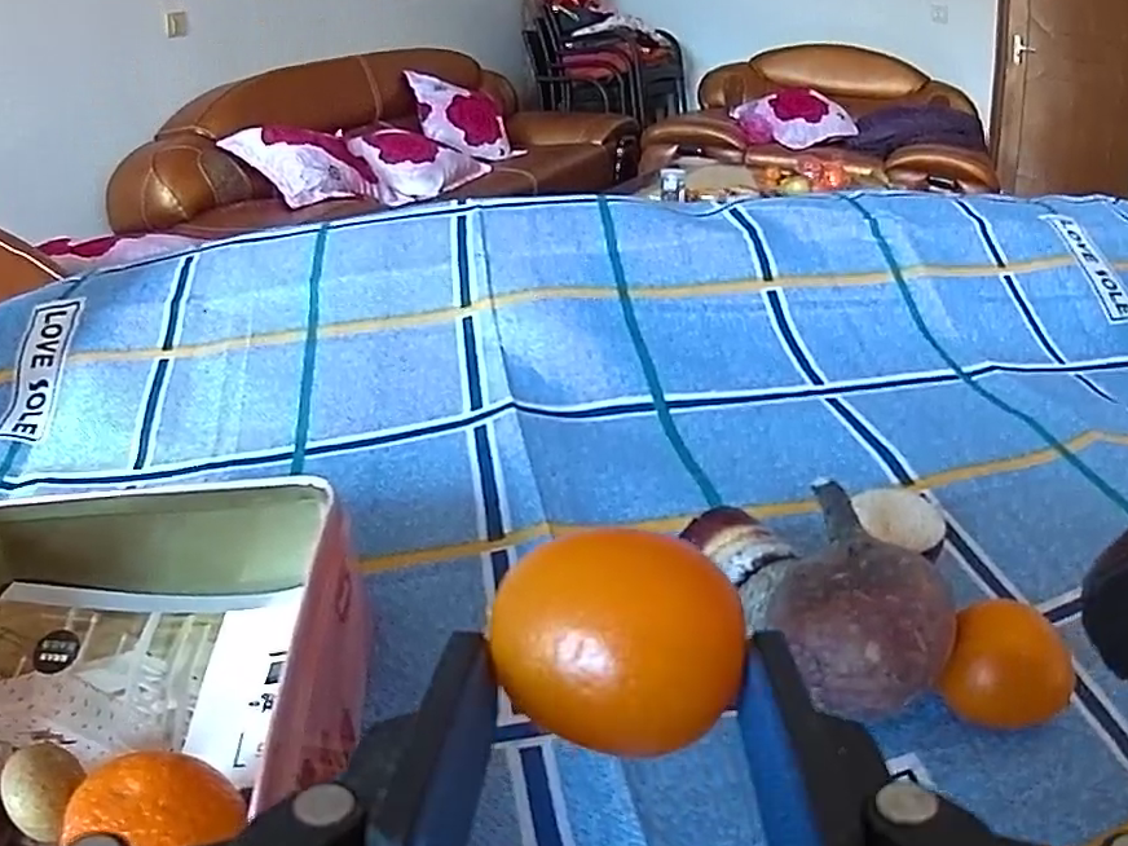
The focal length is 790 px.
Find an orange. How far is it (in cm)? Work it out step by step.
Pixel: (612, 629)
Opposite edges: (490, 615), (742, 665)
Size in pixels = √((742 − 490)² + (665 − 615)²) = 257 px
Real size ≈ 3.7 cm
Depth = focal length × real size ÷ size in pixels = 790 × 3.7 ÷ 257 = 11.4 cm
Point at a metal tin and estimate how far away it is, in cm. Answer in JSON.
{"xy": [260, 536], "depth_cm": 22.1}
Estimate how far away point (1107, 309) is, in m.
0.409
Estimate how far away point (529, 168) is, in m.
2.768
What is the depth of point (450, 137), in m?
2.735
